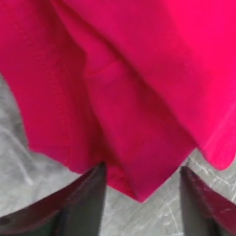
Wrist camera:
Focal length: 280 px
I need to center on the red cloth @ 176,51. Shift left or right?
right

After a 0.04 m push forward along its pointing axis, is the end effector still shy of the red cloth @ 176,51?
no

